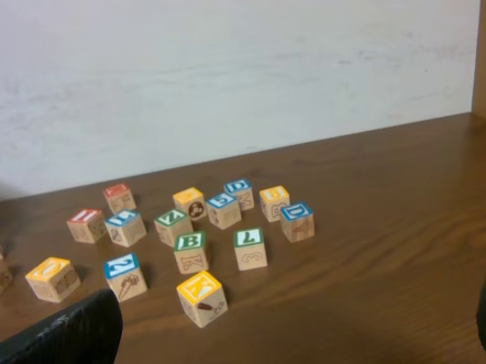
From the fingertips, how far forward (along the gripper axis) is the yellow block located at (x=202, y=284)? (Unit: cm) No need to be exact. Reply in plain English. In the pointing direction, the distance still to close between the jaws and the yellow block located at (x=202, y=284) is 18 cm.
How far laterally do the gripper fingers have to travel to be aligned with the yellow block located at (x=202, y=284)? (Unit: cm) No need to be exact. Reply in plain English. The left-right offset of the yellow block located at (x=202, y=284) with respect to the end effector is 8 cm left.
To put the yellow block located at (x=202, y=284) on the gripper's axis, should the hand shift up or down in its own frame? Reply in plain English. To aim directly at the yellow block located at (x=202, y=284), the end effector must shift, in its own frame, down.
